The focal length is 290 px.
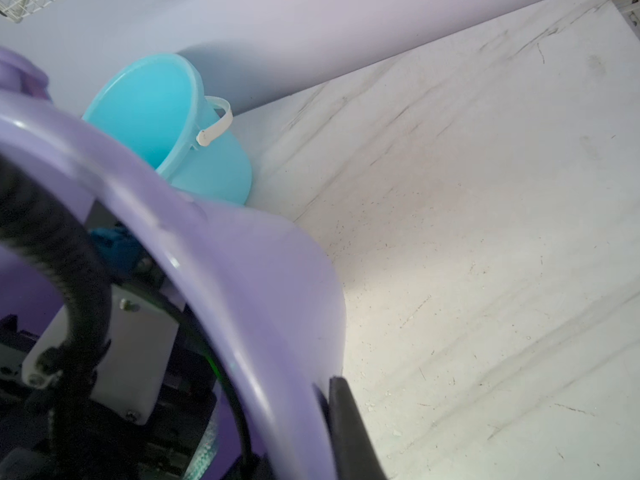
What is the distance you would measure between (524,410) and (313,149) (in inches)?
16.76

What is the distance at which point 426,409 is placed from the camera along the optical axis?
33.6cm

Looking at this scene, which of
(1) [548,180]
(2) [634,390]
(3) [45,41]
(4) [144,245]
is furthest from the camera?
(3) [45,41]

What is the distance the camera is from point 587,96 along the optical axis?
1.229 ft

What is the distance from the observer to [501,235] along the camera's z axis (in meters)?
0.362

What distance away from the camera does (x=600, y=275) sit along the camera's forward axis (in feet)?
1.053

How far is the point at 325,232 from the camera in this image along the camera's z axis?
17.18 inches

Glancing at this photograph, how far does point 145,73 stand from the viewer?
15.85 inches

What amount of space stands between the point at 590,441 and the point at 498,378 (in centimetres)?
8.6

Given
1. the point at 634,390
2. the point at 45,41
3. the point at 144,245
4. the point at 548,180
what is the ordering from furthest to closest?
the point at 45,41 > the point at 548,180 > the point at 634,390 > the point at 144,245

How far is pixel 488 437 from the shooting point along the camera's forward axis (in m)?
0.312

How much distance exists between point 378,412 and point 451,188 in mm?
288

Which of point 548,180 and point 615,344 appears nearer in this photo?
point 615,344

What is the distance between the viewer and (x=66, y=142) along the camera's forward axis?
0.063m

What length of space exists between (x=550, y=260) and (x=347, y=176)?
10.97 inches

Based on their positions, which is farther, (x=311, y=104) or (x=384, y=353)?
(x=311, y=104)

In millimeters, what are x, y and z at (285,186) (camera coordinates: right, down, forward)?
(-59, -86, 482)

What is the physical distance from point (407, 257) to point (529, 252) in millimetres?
141

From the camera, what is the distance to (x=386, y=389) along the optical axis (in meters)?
0.354

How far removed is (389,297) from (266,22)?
0.430 m

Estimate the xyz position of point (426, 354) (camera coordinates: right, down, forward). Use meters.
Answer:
(0.129, 0.129, 0.351)

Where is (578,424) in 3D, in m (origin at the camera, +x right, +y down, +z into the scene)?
(0.260, 0.173, 0.294)
